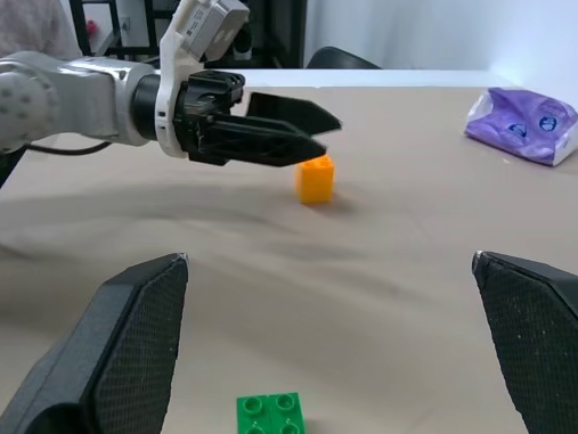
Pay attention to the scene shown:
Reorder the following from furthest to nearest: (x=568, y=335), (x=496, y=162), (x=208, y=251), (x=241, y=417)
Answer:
1. (x=496, y=162)
2. (x=208, y=251)
3. (x=241, y=417)
4. (x=568, y=335)

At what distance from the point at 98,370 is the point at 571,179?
0.578 m

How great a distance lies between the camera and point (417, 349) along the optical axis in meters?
0.289

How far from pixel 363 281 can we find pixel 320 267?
0.115 ft

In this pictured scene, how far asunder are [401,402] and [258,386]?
82 mm

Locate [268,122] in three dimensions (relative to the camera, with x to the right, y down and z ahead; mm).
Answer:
(-14, -63, 301)

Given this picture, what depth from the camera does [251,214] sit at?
1.354 ft

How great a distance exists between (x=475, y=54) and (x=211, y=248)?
2.670 feet

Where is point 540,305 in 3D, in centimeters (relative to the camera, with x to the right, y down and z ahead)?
(4.4, 1.5, 7.8)

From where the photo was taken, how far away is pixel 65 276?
332 mm

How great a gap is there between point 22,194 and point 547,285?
455 mm

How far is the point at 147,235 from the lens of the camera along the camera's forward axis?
378mm

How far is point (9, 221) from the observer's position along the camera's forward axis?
0.385m

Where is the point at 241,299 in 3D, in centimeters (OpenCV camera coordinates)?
(-3.4, 5.8, 32.1)

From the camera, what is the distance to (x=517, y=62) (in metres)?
0.824

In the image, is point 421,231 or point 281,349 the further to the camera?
point 421,231

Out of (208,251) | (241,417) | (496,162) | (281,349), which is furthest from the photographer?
(496,162)

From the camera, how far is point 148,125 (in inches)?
12.99

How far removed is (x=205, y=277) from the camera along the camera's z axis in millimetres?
338

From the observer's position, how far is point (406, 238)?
0.395m

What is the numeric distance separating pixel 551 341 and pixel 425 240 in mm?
328

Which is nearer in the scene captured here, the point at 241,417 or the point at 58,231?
the point at 241,417

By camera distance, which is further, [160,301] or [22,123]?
[22,123]
